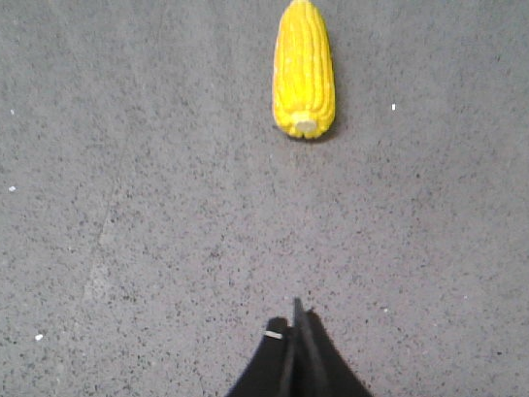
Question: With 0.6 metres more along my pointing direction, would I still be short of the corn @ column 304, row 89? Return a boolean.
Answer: false

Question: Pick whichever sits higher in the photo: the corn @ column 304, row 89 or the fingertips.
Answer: the corn @ column 304, row 89

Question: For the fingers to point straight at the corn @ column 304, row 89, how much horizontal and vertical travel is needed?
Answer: right by 0.008 metres, up by 0.036 metres

